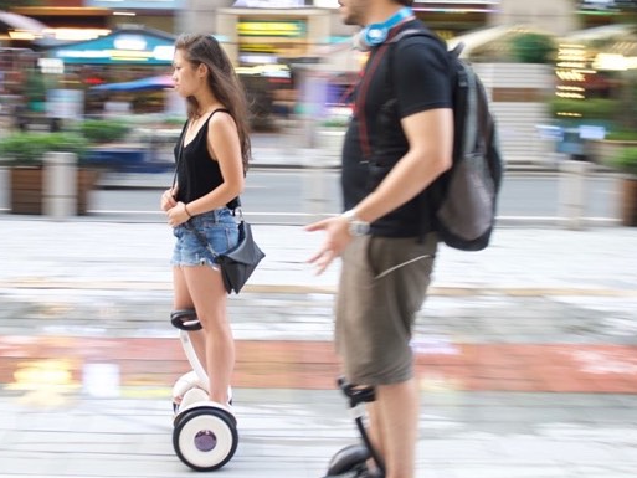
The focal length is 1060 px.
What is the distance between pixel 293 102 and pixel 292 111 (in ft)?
2.10

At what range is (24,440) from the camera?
4.40m

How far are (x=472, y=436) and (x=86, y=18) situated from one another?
27634 millimetres

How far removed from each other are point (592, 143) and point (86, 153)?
43.5 feet

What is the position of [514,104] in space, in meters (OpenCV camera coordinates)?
(4.10, -2.80, 21.97)

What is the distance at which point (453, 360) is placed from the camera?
19.2 feet

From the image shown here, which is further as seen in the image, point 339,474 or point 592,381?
point 592,381

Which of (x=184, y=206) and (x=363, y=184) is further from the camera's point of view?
(x=184, y=206)

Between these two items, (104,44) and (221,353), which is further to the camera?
(104,44)

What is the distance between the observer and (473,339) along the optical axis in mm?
6343

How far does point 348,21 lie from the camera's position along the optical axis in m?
3.30

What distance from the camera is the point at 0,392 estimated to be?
505cm

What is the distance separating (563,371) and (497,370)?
0.35 meters

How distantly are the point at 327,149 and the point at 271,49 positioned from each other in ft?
38.8

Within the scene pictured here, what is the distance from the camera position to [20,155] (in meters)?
11.9

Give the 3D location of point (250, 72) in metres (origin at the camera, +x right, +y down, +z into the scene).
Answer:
(-1.85, -4.52, 28.72)

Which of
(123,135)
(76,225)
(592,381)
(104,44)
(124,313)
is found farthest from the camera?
(104,44)

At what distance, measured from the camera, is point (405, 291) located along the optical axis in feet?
10.3

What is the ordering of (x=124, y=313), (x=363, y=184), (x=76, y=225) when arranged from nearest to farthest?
(x=363, y=184) < (x=124, y=313) < (x=76, y=225)

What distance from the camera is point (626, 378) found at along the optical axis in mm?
5561

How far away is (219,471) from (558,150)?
63.9 ft

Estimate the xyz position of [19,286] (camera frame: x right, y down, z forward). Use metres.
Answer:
(-2.11, 0.33, 7.60)

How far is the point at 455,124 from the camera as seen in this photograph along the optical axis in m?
3.02
